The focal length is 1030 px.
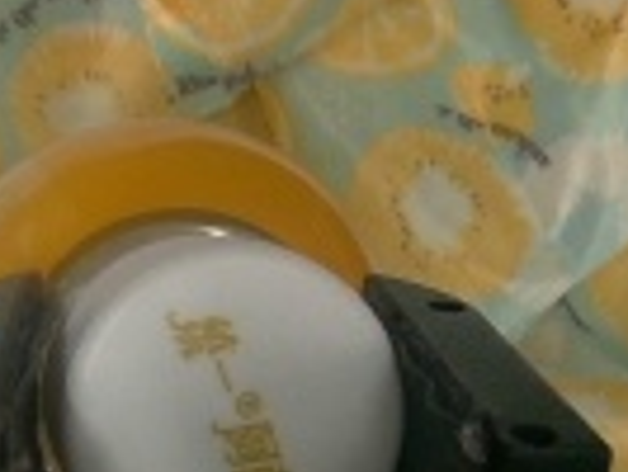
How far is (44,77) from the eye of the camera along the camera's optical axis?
0.240 meters

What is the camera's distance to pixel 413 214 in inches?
10.50

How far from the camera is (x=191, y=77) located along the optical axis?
0.254 metres

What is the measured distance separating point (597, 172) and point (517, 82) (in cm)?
3.2

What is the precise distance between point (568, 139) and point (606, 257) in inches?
1.17

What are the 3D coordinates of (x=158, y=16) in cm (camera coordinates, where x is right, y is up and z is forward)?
(-3.8, 5.2, 24.8)

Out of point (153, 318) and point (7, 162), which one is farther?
point (7, 162)

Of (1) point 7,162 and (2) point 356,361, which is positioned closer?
(2) point 356,361

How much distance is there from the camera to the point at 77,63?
0.800ft

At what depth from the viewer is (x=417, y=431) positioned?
0.302 ft

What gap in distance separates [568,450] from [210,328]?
0.100 feet

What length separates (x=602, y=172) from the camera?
26.4 centimetres

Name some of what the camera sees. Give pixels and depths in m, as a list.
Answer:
- white cap [229, 436]: 0.090 m

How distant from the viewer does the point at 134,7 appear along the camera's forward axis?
24.6 centimetres

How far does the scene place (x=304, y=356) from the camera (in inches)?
3.65

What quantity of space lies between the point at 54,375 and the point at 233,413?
0.64 inches

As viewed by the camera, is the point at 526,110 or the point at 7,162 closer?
the point at 7,162

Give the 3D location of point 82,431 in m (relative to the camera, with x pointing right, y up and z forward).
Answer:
(-0.020, -0.017, 0.088)
